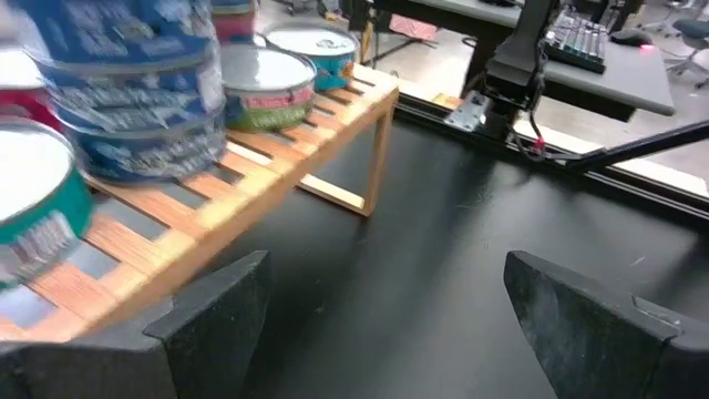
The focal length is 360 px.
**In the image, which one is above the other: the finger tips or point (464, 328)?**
The finger tips appear above point (464, 328) in the image.

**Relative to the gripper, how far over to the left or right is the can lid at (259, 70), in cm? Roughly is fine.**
8 centimetres to the left, approximately.

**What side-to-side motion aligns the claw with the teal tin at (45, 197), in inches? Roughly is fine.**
Around 5 inches to the left.

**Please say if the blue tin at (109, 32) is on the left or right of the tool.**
Left!

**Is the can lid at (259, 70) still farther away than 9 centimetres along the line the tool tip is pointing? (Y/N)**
Y

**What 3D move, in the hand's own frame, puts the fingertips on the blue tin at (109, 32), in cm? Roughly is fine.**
You'd move 11 centimetres to the left, 7 centimetres up and 6 centimetres forward.

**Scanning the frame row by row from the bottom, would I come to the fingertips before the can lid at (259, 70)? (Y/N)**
Y.

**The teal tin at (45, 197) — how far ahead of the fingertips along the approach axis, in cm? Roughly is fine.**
About 3 centimetres along the axis.

